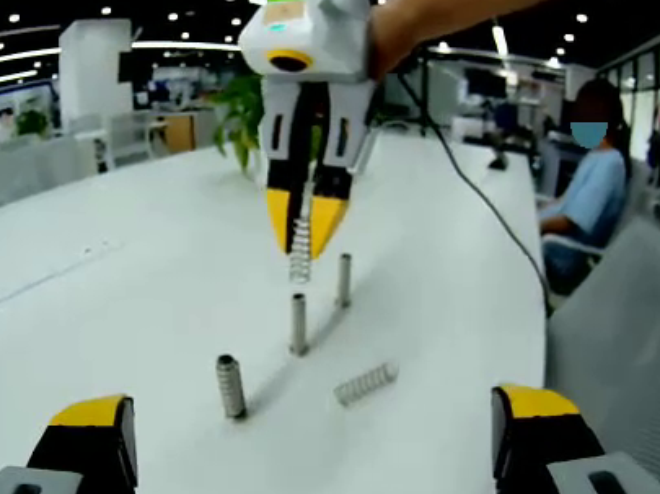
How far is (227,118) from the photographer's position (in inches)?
30.46

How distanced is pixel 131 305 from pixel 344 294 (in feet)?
0.778

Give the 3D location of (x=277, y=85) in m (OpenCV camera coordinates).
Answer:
(-0.037, -0.118, 0.231)

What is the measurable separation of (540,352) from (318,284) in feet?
0.851

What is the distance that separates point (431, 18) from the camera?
0.230 metres

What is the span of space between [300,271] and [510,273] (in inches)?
12.93

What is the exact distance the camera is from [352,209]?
0.648 m

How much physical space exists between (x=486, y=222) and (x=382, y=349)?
0.424 metres

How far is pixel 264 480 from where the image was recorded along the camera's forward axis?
180 millimetres

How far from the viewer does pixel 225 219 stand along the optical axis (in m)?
0.586

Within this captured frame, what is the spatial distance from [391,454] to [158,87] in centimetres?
634.0

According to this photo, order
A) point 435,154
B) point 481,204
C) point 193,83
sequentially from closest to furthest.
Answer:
point 481,204
point 435,154
point 193,83

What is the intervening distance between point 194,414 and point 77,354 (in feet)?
0.474

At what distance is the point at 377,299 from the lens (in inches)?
14.91

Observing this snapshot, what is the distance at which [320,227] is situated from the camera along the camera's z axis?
240mm

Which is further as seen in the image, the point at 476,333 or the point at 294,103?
the point at 476,333

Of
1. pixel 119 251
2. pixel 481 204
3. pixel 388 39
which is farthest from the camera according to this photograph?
pixel 481 204

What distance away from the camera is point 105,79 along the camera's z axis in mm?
3946

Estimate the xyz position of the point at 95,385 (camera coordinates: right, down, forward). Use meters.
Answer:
(-0.196, 0.120, 0.226)

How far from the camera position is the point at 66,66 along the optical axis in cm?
355.7

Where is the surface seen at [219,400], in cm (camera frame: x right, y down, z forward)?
(-8.3, 11.9, 23.8)

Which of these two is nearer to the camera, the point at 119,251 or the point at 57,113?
the point at 119,251

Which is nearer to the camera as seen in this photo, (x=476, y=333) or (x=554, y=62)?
(x=476, y=333)
